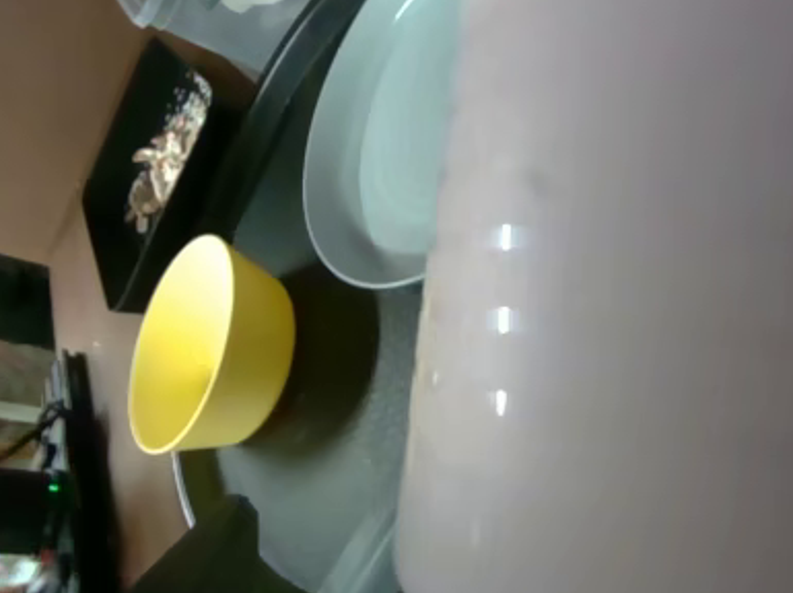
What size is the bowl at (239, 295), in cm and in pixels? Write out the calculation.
Real size ≈ 10.0 cm
Edge pixels: (181, 450), (245, 258)
Apparent size = √((245 − 181)² + (450 − 258)²) = 202 px
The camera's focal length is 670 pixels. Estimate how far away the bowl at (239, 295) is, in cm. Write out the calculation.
Depth = focal length × real size ÷ apparent size = 670 × 10.0 ÷ 202 = 33.2 cm
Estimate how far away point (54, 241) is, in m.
0.96
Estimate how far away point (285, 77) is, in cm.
44.6
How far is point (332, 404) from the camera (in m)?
0.32
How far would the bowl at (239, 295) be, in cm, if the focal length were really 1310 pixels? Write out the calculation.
Depth = focal length × real size ÷ apparent size = 1310 × 10.0 ÷ 202 = 64.9 cm
